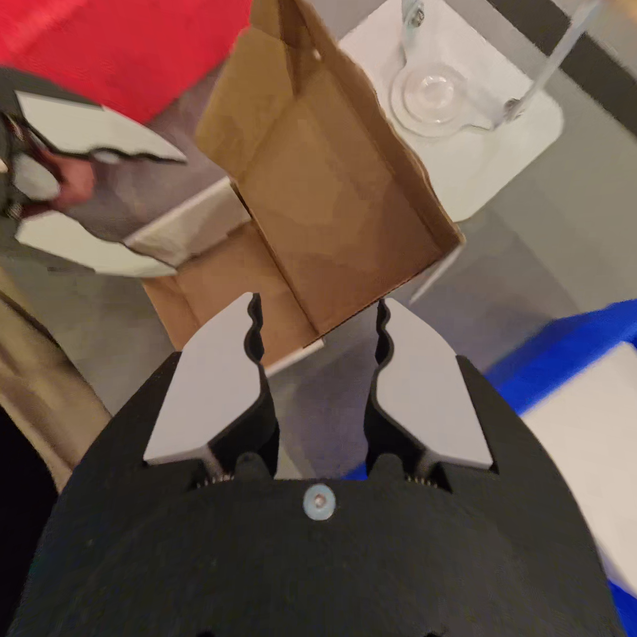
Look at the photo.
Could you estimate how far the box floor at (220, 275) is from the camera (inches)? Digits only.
11
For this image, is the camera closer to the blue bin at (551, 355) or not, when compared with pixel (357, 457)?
yes
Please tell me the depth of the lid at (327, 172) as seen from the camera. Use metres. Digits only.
0.18
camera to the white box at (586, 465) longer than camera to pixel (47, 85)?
yes
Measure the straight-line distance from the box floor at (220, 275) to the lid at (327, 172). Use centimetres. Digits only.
15
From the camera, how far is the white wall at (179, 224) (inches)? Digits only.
9
